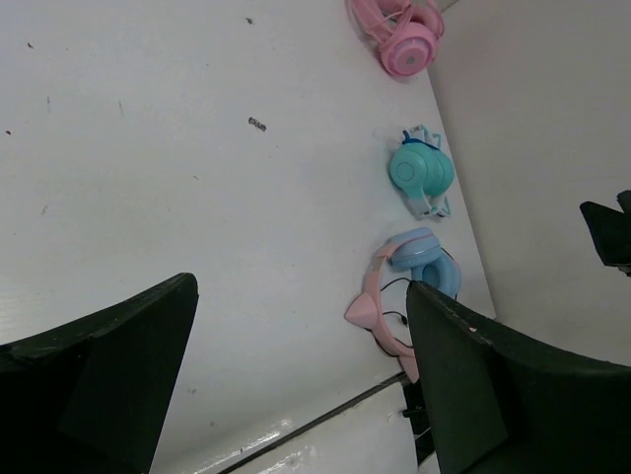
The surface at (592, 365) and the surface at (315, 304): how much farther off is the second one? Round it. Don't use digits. forty-four centimetres
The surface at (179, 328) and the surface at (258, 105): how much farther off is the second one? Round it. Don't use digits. thirty-nine centimetres
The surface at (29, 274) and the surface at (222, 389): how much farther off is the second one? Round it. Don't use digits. nine centimetres
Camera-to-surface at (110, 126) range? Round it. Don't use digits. thirty-eight centimetres
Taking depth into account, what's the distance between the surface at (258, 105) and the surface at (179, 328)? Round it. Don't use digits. forty-five centimetres
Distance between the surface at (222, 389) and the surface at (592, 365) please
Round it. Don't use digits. thirty-eight centimetres
